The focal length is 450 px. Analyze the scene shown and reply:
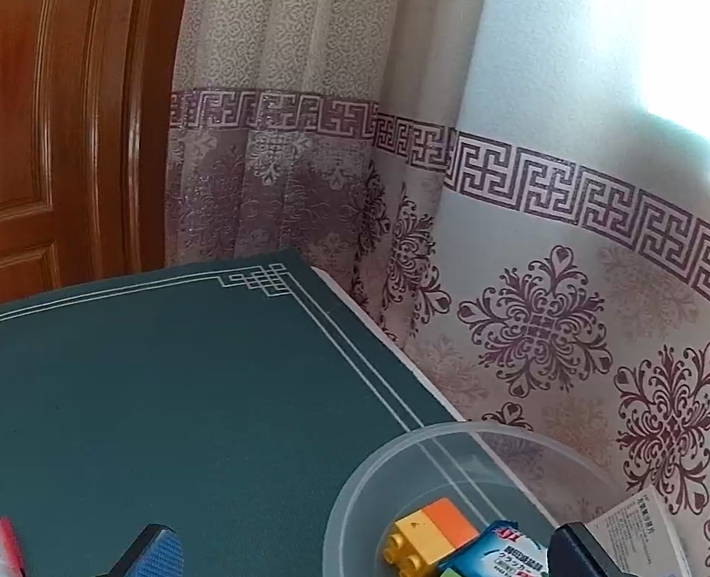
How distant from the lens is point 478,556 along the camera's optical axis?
19.8 centimetres

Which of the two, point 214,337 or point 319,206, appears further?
point 319,206

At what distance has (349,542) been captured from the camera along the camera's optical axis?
0.20 m

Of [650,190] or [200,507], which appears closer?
[200,507]

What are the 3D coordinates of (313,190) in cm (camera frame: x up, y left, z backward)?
(12.0, 5.0, -53.6)

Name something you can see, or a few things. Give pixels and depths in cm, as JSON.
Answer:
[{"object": "white box", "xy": [649, 541], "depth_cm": 19.0}, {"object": "blue cracker packet", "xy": [511, 570], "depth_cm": 18.7}, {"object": "patterned curtain", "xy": [584, 323], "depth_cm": 34.2}]

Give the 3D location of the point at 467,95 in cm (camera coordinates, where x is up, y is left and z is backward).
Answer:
(15.6, -8.4, -32.3)

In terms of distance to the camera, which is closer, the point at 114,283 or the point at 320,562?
the point at 320,562

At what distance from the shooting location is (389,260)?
54.9 cm

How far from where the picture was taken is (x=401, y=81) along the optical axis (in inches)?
18.60

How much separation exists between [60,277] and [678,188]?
0.92m

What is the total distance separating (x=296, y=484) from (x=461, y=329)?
19.2 centimetres

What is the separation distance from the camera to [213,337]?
0.39 metres

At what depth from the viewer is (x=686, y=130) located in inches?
9.71

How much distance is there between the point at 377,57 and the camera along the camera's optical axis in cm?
47.7

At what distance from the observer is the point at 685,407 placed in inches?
9.50

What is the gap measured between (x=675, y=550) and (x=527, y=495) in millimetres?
122

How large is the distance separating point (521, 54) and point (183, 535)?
1.301 feet
